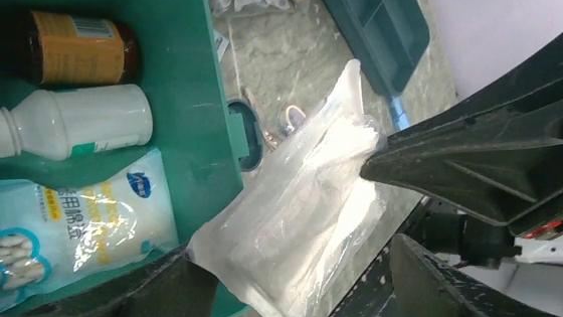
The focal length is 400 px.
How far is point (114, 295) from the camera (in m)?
0.088
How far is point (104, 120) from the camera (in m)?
0.260
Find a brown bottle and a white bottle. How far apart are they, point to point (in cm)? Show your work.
Brown bottle: pixel (52, 48), depth ≈ 23.9 cm
White bottle: pixel (54, 125), depth ≈ 24.0 cm
Gap in the image plane ≈ 4.7 cm
Depth gap = 24.0 - 23.9 = 0.1 cm
Distance = √(gap in the image plane² + depth gap²) = √(4.7² + 0.1²) = 4.7 cm
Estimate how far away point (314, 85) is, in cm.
46.1
